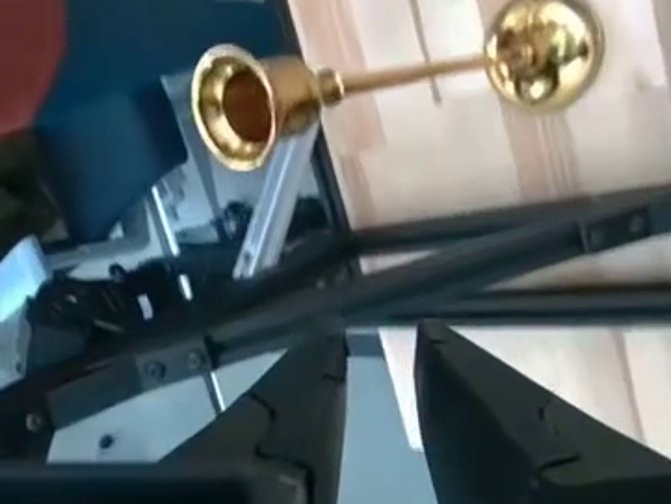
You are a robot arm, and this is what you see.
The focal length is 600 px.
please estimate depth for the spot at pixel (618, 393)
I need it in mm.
around 367 mm

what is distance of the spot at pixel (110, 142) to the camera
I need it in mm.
around 1191 mm

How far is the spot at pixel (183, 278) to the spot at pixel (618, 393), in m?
around 0.393 m

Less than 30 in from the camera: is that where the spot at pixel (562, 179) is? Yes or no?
yes

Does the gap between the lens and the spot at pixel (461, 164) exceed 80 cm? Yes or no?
no

